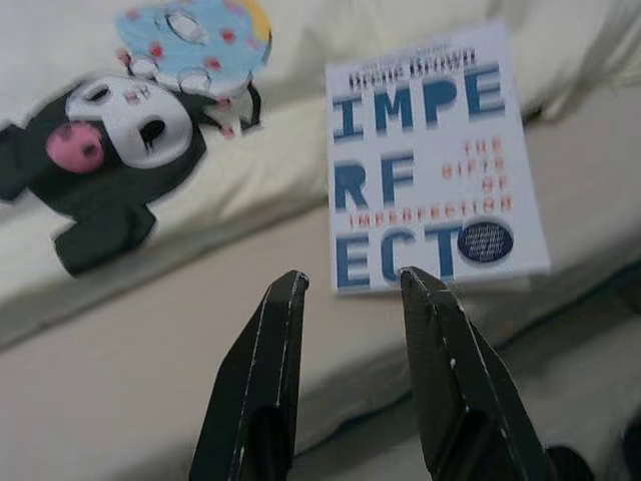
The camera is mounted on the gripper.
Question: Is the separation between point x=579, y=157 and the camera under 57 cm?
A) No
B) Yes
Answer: B)

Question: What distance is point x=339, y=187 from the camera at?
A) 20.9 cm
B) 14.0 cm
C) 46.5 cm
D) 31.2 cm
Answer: D)

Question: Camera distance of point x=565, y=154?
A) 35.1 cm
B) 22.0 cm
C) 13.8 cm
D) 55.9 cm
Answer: A)

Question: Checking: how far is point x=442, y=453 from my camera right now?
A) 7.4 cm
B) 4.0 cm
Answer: A)

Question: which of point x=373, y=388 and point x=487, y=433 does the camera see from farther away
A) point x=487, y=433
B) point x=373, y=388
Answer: B)

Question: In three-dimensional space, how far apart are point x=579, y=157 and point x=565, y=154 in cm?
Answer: 1.2 cm

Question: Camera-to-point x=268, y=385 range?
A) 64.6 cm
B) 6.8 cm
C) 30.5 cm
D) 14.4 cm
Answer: B)

